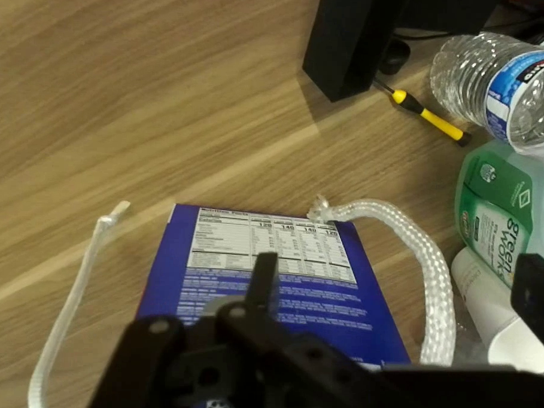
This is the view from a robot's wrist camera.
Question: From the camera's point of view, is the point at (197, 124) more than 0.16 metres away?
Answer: Yes

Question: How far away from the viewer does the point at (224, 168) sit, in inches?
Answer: About 15.0 inches

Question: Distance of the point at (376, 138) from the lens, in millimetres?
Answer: About 379 millimetres

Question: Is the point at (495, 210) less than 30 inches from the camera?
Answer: Yes

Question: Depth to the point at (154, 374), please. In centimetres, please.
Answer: About 9.3 centimetres

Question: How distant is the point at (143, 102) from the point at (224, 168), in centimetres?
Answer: About 8.1 centimetres

